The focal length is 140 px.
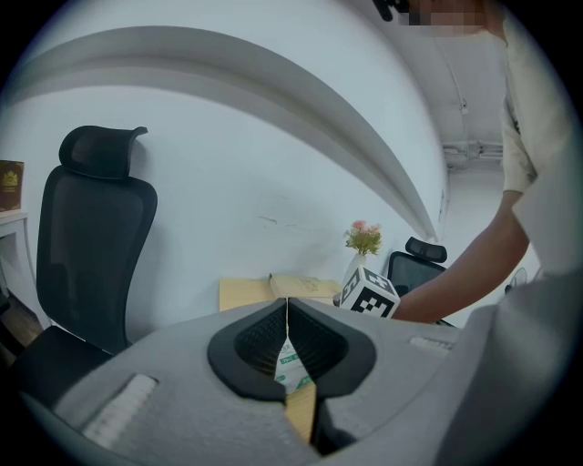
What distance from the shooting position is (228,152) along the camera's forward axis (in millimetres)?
403

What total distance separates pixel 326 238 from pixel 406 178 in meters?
0.722

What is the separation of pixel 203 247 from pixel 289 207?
352 millimetres

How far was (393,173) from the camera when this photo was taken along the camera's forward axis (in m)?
0.754

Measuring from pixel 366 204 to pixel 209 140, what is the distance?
2.808 feet

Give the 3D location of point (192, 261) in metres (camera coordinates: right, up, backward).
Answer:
(-0.347, -0.109, -0.418)

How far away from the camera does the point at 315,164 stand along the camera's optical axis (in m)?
0.562

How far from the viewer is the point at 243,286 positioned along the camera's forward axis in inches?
18.42

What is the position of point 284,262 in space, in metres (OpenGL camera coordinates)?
(-0.028, -0.138, -0.587)

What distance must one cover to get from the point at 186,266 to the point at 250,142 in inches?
19.45

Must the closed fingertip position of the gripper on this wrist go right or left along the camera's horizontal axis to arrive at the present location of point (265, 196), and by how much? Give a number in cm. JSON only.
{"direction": "left", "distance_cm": 10.3}

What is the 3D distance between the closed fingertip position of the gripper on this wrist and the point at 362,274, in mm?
121

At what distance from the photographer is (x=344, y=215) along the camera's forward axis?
0.702 m

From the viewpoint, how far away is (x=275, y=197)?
512 millimetres

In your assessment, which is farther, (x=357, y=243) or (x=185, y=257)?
(x=357, y=243)

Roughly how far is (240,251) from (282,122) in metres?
0.532

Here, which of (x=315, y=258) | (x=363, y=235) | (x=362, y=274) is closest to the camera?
(x=362, y=274)

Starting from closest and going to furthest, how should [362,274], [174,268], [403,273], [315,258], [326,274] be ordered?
[362,274] → [174,268] → [315,258] → [326,274] → [403,273]

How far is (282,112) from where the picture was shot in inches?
17.60

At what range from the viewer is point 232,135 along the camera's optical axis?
394 mm

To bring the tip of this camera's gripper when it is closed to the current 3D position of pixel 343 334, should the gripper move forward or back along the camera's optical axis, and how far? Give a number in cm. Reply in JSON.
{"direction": "back", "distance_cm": 5.8}

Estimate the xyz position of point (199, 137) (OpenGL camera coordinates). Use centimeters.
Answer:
(-29.9, 30.6, -35.0)

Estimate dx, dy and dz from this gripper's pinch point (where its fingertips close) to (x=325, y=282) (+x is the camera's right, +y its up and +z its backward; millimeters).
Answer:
(174, -221, -578)

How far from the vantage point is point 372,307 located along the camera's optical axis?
15.1 cm

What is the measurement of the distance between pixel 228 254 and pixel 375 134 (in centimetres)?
81.4

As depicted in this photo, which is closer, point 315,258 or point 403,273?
point 315,258

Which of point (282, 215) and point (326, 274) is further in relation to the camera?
point (326, 274)
